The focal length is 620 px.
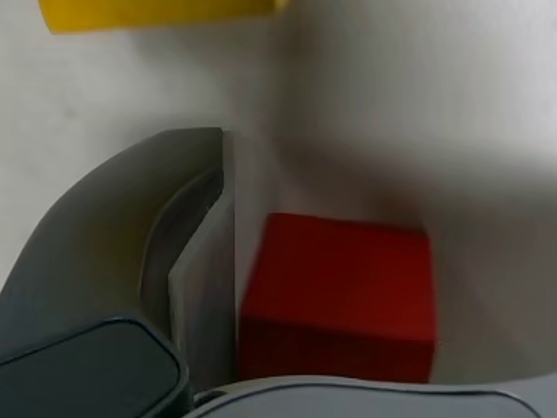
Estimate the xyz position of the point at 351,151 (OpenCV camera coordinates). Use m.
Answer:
(0.016, -0.013, 0.139)

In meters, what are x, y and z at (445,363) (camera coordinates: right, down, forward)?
(0.043, 0.040, 0.166)

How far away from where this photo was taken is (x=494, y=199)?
0.141m

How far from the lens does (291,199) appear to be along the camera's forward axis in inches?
5.78

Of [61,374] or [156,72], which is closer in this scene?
[61,374]

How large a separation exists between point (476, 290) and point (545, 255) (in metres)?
0.017

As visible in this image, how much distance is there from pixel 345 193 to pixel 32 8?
80 mm

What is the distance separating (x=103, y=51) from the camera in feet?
0.439

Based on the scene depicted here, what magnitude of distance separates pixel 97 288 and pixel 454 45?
85mm

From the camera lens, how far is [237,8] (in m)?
0.090

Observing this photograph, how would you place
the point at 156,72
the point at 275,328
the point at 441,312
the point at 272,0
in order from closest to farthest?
the point at 272,0 → the point at 275,328 → the point at 156,72 → the point at 441,312

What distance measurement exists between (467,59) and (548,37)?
0.047ft

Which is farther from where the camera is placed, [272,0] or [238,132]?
[238,132]

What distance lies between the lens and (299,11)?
0.124 meters

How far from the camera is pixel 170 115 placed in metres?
0.140

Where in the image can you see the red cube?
(338, 296)

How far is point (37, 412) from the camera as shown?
0.211ft

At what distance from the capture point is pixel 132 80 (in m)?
0.137
